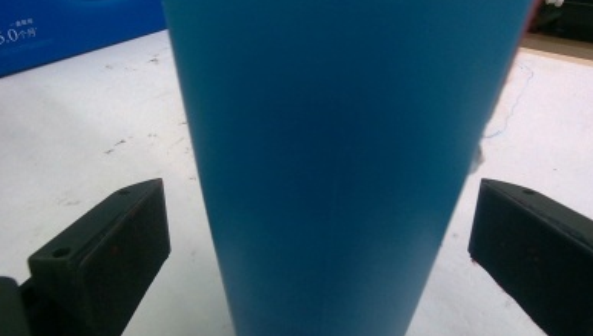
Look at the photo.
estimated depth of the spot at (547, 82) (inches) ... 11.7
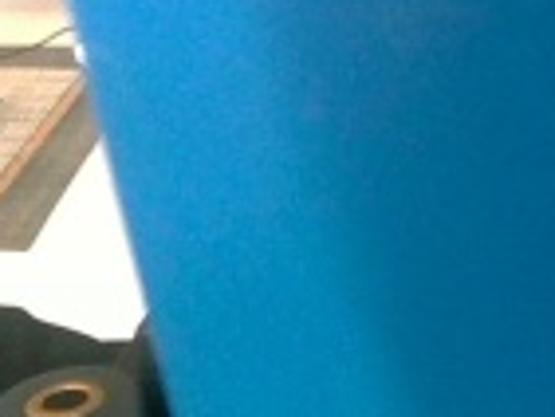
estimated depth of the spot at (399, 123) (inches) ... 1.7
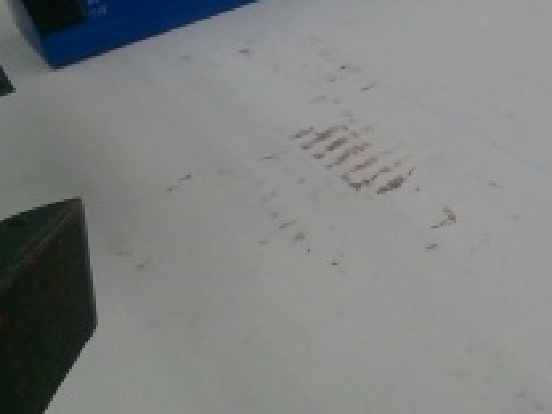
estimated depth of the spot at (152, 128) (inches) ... 13.9
